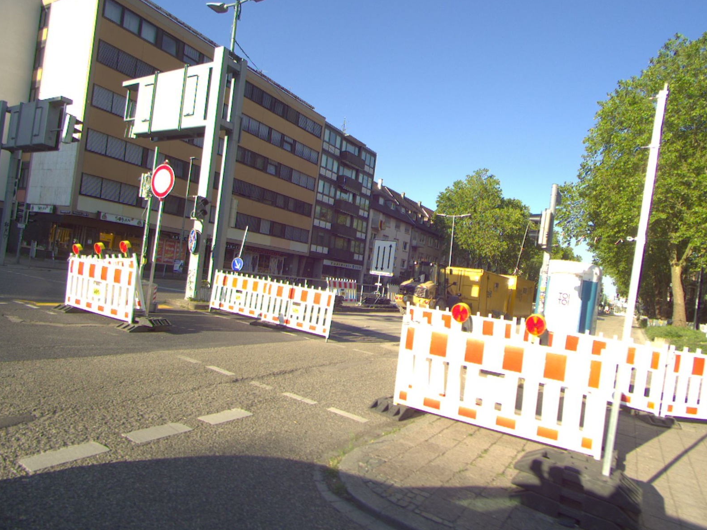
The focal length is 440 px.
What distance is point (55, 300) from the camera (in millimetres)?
10613

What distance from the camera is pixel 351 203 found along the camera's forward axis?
2154 inches

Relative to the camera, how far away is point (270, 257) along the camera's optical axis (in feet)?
151

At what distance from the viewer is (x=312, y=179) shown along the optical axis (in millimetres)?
49045

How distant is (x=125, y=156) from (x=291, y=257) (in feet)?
67.0

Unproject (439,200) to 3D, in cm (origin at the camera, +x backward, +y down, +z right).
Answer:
(-7274, -1030, 1435)

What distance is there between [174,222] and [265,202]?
11133 mm

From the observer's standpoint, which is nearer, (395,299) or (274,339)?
(274,339)

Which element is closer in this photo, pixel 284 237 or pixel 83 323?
pixel 83 323

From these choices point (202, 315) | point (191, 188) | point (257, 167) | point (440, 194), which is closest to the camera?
point (202, 315)

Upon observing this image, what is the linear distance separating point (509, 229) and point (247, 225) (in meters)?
42.2

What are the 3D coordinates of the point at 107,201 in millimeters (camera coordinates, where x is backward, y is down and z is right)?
(-31483, -4113, -16599)

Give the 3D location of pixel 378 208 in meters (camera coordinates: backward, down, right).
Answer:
(-61.34, -7.45, 3.47)

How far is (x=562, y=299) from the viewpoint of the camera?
9066 millimetres

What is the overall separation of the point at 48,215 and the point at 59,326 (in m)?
28.2

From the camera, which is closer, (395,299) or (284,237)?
(395,299)

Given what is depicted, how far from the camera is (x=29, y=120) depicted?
2015 cm

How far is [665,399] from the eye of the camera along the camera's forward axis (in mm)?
7682

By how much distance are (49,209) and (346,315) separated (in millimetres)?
25245

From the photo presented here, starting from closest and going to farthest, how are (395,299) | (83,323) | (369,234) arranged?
(83,323), (395,299), (369,234)

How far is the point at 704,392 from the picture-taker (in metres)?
9.23

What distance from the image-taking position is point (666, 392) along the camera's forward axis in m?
8.48

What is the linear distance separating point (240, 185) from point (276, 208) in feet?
16.1
